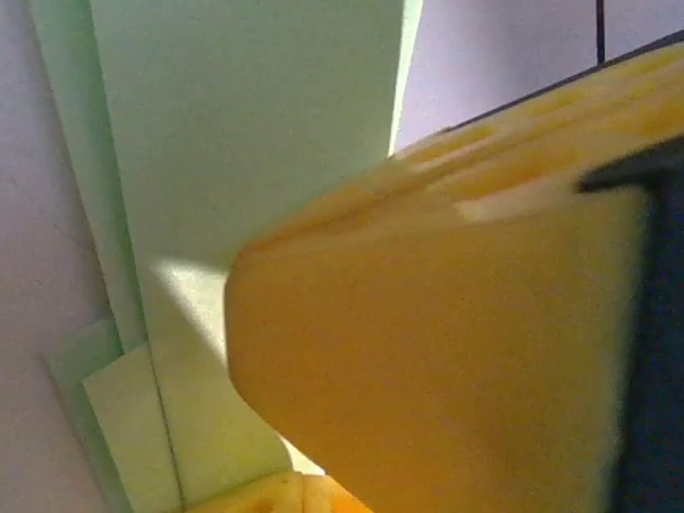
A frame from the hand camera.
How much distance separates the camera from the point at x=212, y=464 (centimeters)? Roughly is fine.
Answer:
About 8 centimeters.
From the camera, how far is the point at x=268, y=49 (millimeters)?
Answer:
About 83 millimeters.
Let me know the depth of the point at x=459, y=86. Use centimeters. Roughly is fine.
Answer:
About 11 centimeters.
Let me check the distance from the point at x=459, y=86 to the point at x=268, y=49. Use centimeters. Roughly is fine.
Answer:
About 4 centimeters.
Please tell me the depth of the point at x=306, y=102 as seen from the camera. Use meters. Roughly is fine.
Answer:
About 0.09 meters.
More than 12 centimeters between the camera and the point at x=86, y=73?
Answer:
Nope.
